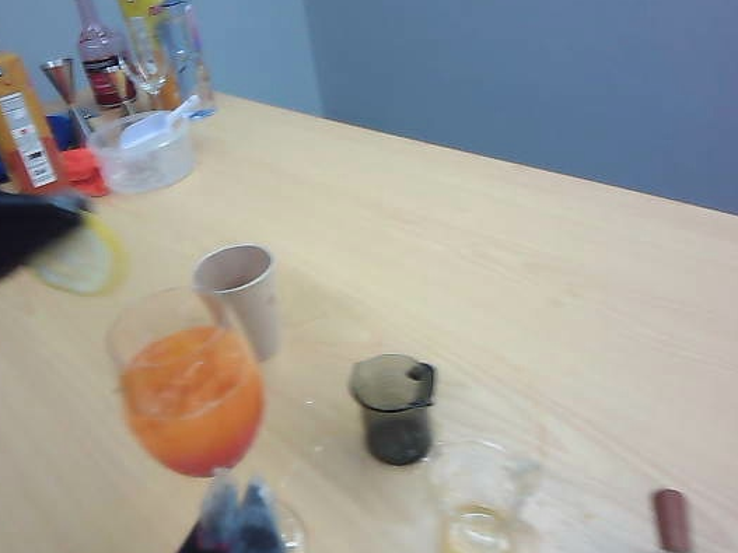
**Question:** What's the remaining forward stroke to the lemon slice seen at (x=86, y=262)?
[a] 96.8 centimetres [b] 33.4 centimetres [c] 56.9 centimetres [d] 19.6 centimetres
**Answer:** [d] 19.6 centimetres

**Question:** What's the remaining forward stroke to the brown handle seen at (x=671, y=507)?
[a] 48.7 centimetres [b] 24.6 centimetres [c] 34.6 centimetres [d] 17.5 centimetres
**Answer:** [d] 17.5 centimetres

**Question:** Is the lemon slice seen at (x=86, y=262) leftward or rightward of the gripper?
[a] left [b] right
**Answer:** [a] left

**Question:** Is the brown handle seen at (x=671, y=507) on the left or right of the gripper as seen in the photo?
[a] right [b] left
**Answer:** [a] right

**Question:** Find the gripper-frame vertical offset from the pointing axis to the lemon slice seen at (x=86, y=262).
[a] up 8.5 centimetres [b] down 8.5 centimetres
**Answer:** [b] down 8.5 centimetres

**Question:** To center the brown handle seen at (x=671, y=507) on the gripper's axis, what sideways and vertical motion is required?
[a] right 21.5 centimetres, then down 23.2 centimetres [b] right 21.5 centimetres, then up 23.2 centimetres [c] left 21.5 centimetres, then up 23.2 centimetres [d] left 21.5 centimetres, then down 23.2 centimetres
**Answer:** [a] right 21.5 centimetres, then down 23.2 centimetres

